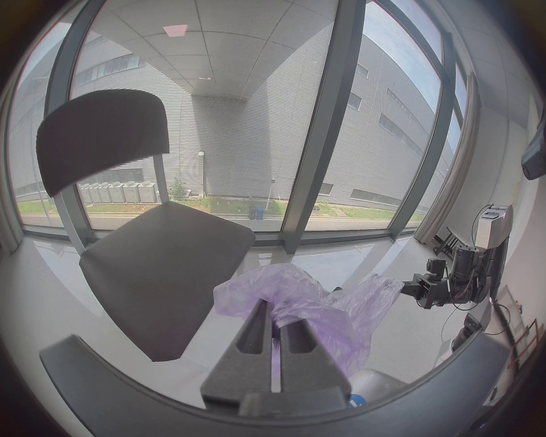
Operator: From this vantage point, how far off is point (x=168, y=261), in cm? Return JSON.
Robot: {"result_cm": 26.4}
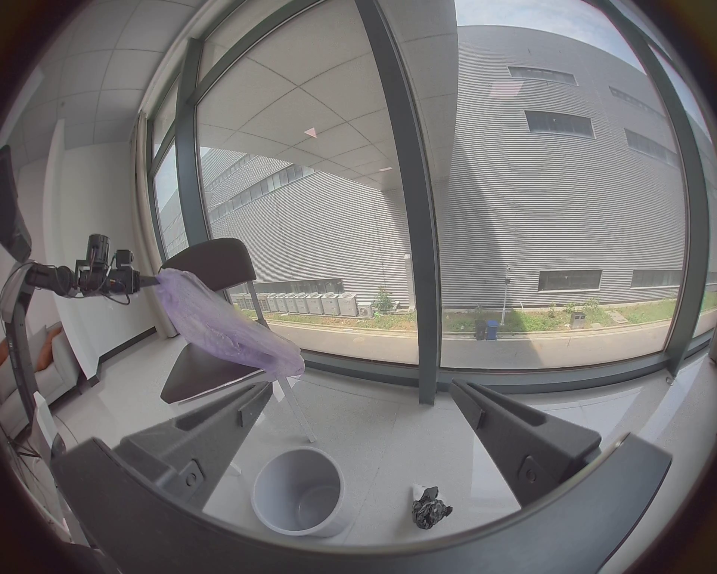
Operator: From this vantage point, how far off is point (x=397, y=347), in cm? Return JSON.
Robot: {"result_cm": 84.3}
